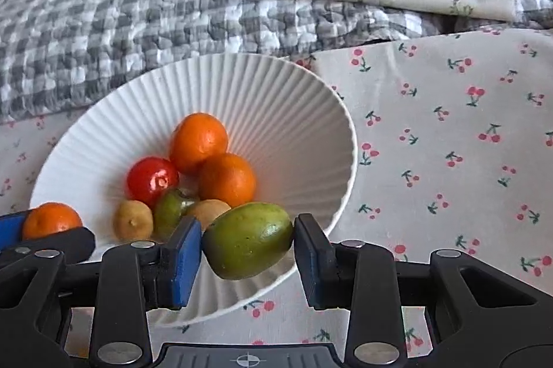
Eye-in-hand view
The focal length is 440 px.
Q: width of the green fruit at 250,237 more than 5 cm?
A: No.
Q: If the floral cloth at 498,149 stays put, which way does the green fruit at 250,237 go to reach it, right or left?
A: Right.
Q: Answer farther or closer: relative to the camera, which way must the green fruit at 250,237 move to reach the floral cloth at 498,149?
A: Farther.
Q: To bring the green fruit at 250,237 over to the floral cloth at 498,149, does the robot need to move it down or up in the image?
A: Up.
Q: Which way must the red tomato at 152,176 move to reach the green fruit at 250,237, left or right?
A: Right.
